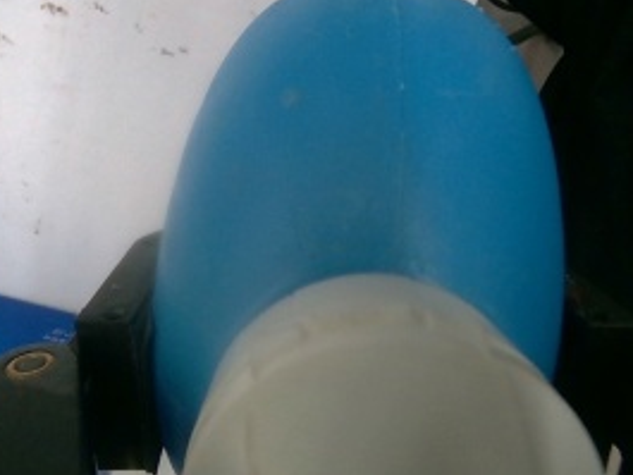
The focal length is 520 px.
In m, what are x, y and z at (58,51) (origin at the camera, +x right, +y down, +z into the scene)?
(-0.153, -0.110, 0.294)

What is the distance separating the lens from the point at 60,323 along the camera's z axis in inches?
12.90

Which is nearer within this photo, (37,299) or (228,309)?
(228,309)

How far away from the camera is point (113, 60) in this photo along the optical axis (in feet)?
0.974

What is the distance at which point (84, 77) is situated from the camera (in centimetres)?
29.9

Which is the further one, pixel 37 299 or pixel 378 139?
pixel 37 299

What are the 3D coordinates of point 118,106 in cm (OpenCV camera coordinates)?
(-12.0, -8.0, 30.5)

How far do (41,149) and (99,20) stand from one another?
0.285 feet

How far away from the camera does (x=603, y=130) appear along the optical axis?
36.3 centimetres

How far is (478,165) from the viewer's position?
7.4 cm

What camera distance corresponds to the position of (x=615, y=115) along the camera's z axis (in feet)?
1.169

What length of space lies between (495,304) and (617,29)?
35.0 centimetres

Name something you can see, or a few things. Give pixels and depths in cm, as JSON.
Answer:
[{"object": "pale cap", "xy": [395, 418], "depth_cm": 5.3}]

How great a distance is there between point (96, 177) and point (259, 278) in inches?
11.16

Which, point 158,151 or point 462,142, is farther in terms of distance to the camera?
point 158,151

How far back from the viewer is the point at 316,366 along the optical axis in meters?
0.055

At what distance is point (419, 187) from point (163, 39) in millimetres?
270

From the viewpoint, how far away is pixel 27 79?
298 mm
